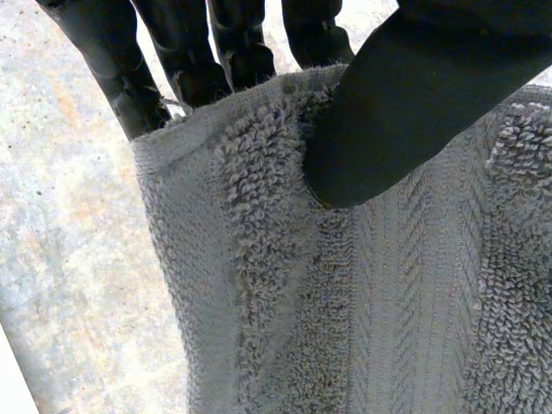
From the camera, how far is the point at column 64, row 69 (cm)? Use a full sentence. The point at column 64, row 69 is at a depth of 69.5 cm.
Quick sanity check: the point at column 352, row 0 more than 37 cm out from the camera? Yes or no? yes
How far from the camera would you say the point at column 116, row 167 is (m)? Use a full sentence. The estimated depth of the point at column 116, row 167 from the camera is 0.679 m.
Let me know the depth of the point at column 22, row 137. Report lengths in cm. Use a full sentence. Relative to the camera, the point at column 22, row 137 sits at a depth of 67.3 cm.
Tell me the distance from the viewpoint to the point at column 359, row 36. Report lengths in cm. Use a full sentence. From the lens, the point at column 359, row 36 is about 76.2 cm away.
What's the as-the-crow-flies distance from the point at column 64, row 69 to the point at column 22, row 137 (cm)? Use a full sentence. The segment joining the point at column 64, row 69 and the point at column 22, row 137 has a length of 13.8 cm.
